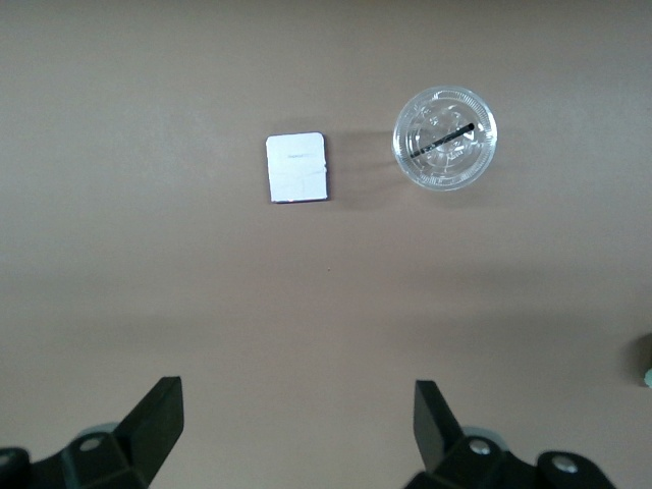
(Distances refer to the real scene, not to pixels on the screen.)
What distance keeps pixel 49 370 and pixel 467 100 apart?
0.68m

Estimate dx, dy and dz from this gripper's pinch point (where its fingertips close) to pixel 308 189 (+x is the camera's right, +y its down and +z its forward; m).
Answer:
(-0.016, -0.133, 0.355)

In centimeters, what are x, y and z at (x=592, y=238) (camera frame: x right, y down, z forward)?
(35.2, -1.0, 52.2)

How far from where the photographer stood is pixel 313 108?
0.51 m

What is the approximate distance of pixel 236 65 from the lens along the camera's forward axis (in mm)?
510

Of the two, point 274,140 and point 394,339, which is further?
point 394,339

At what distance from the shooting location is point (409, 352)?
1.837ft

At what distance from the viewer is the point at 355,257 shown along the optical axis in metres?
0.54

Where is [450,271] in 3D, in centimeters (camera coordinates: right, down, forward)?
(16.7, 3.5, 53.8)

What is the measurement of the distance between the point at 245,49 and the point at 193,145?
142 mm

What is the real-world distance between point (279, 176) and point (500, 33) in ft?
1.09

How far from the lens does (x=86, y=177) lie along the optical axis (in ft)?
1.78

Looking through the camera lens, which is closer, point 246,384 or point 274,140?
point 274,140

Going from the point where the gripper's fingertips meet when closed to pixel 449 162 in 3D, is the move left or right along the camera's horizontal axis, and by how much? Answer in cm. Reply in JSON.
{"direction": "right", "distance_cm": 12.8}

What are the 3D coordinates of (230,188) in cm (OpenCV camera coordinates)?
(-13.3, -7.8, 53.5)

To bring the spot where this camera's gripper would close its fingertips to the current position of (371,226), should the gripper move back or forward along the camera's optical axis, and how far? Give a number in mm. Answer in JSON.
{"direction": "forward", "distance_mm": 371}

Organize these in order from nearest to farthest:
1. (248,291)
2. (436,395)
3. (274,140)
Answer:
(436,395), (274,140), (248,291)

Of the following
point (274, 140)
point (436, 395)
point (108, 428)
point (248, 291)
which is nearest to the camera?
point (436, 395)

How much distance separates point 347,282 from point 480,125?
0.878 feet

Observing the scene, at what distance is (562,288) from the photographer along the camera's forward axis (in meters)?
0.53

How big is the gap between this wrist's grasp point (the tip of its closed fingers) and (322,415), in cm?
45.9

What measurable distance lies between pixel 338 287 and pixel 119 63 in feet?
1.37

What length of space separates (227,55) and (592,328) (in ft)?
2.02

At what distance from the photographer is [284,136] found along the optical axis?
0.51 meters

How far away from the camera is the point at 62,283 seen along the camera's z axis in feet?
1.86

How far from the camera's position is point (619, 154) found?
0.50m
